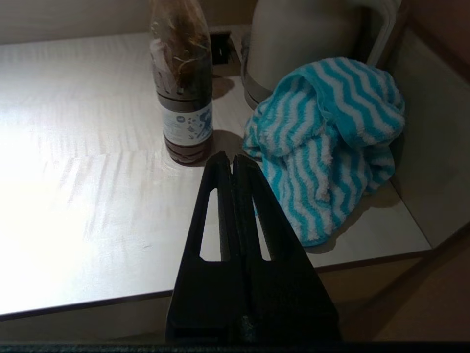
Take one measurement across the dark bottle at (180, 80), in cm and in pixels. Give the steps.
Actual span ≈ 6.0 cm
Endpoints: (155, 83), (211, 78)
Apparent span = √((211 - 155)² + (83 - 78)²) = 56 px
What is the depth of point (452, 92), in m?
0.301
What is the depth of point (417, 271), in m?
0.410
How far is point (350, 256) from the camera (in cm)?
35.2
